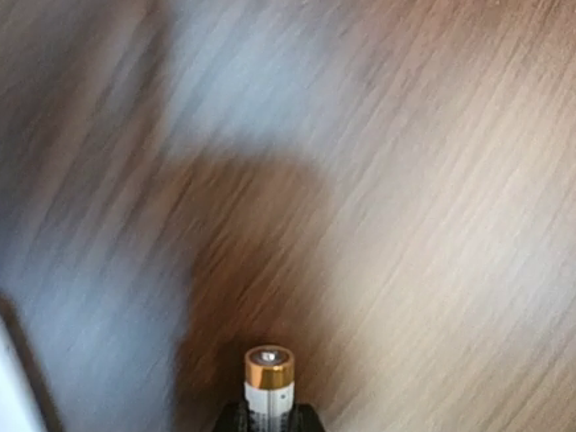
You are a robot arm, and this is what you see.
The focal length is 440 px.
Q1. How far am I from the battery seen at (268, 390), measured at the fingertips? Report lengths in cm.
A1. 1.6 cm, roughly.

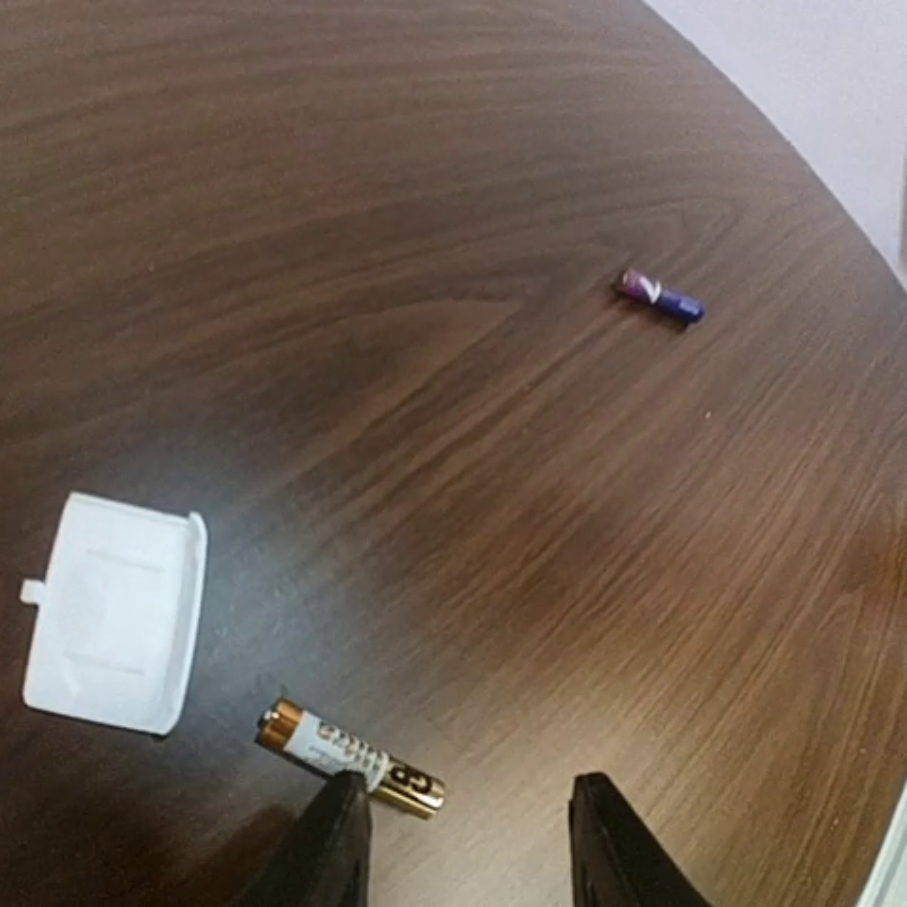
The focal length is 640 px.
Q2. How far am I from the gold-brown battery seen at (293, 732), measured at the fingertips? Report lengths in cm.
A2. 4.7 cm, roughly.

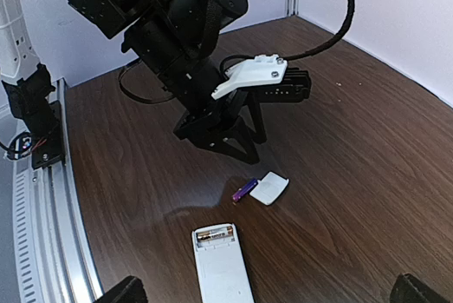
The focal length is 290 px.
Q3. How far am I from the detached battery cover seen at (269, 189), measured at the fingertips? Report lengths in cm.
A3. 30.8 cm, roughly.

